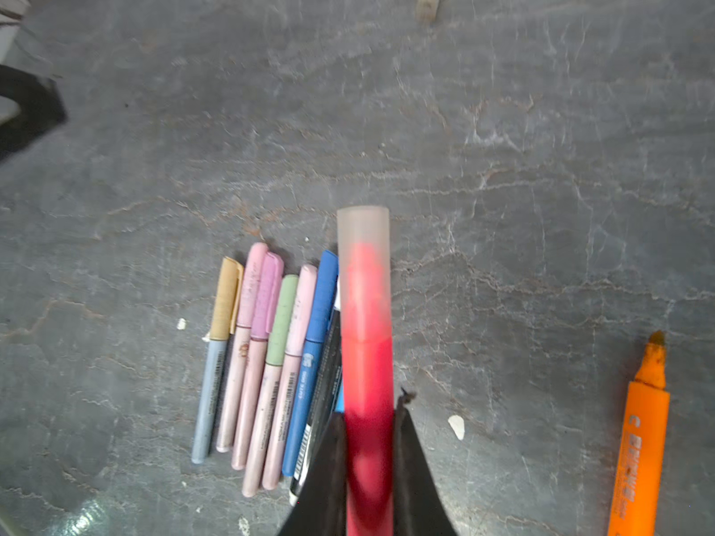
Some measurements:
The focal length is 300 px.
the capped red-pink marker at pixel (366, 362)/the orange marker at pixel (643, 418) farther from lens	the orange marker
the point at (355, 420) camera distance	9 centimetres
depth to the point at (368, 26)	24 centimetres
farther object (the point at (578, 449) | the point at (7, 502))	the point at (7, 502)
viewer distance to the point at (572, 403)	16 centimetres
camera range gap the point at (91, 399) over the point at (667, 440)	12 centimetres
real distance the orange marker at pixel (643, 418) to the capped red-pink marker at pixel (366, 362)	15 centimetres
